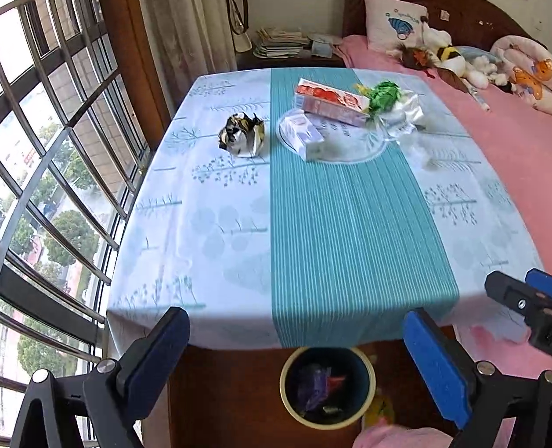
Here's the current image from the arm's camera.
Let me know the depth of the silver wrapper @ (404,114).
=> Depth: 0.415 metres.
Please tell me the depth of the green wrapper @ (383,98) as seen from the camera.
=> It's roughly 0.443 metres from the lens.
Which object has the greater depth, the yellow-rimmed bin @ (327,386) or the long red-and-pink box @ (334,102)?
=> Probably the yellow-rimmed bin.
Find the distance between the small white box @ (304,135) and the camera.
=> Depth: 0.406 metres.
The crumpled black-and-yellow wrapper @ (243,136) is less than 0.7 metres from camera, true? True or false?
=> True.
